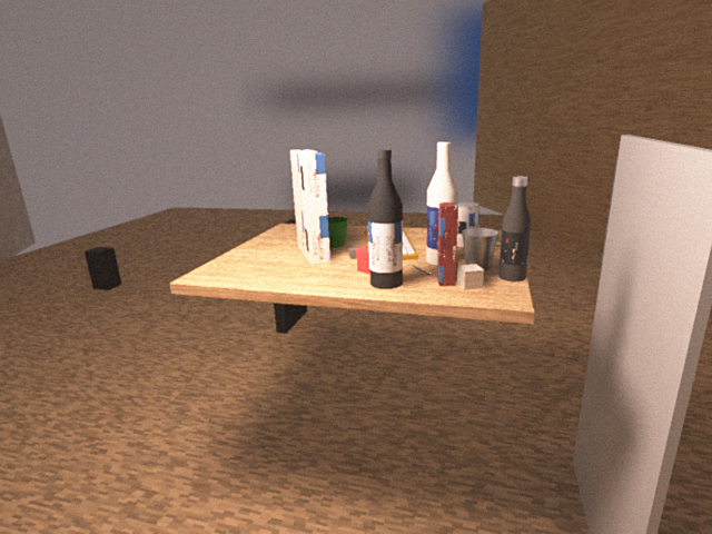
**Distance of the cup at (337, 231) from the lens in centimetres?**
130.9

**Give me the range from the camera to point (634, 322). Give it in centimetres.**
108.4

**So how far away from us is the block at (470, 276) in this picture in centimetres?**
97.3

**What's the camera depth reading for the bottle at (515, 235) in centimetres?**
98.3

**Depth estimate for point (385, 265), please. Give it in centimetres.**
98.3

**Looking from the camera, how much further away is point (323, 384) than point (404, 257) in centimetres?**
100.9

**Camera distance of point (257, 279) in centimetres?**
109.3

